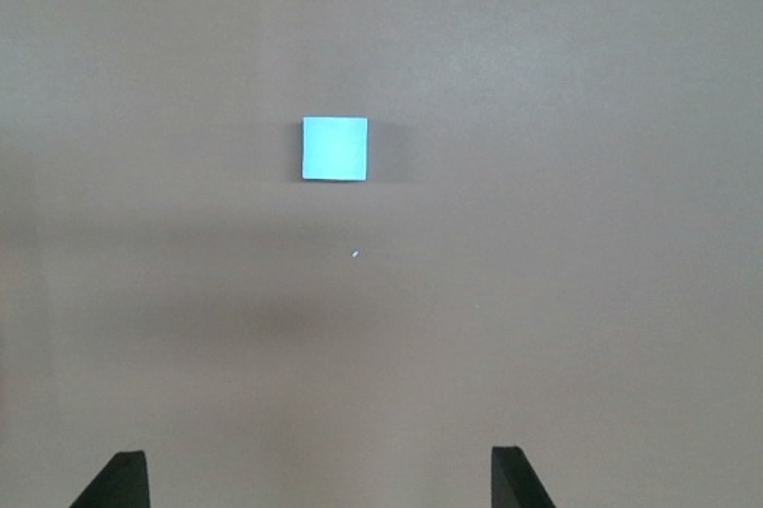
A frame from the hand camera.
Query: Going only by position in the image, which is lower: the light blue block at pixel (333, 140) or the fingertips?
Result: the fingertips
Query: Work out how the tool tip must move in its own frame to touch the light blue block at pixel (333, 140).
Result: 0.9 cm to the left; 11.5 cm up; 40.5 cm forward
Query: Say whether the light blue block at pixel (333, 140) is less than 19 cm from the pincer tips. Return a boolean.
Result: false
